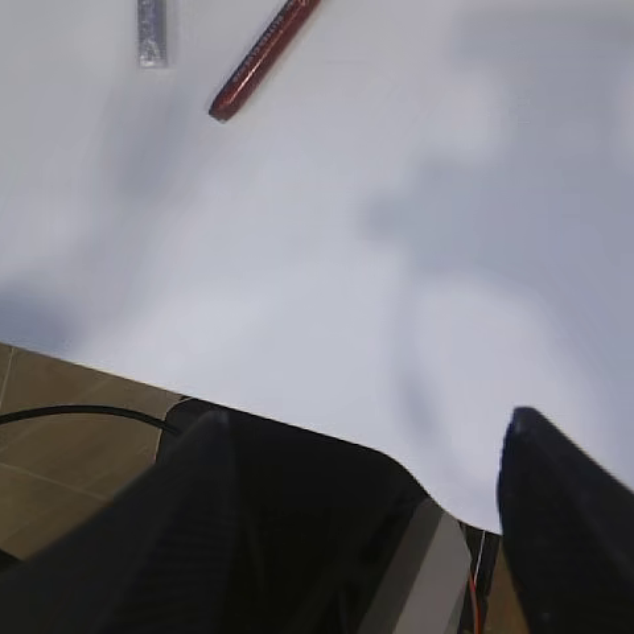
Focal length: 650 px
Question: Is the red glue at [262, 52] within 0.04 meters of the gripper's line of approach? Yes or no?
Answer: no

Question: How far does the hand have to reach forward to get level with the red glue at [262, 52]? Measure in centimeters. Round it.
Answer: 30

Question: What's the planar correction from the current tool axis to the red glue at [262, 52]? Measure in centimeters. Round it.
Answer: left by 5 / up by 4

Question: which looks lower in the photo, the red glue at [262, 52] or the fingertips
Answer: the fingertips

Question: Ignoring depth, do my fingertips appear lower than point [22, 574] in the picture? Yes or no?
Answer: no

